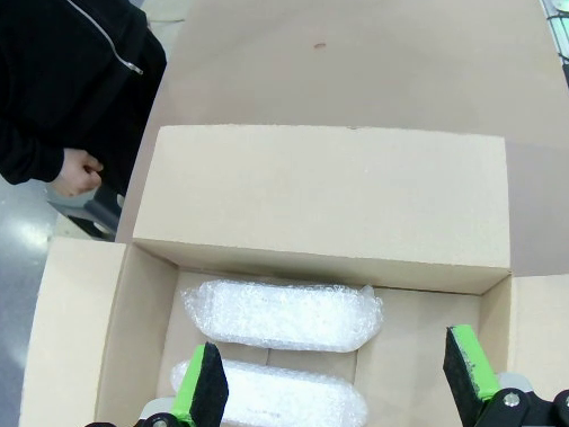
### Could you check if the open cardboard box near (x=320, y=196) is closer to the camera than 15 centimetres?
no

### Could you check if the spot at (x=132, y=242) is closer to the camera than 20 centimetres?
no

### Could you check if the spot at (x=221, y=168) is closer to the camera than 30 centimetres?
no

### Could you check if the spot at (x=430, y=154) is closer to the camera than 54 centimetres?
yes

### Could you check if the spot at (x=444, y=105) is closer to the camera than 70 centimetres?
yes

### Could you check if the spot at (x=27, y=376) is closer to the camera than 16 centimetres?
no

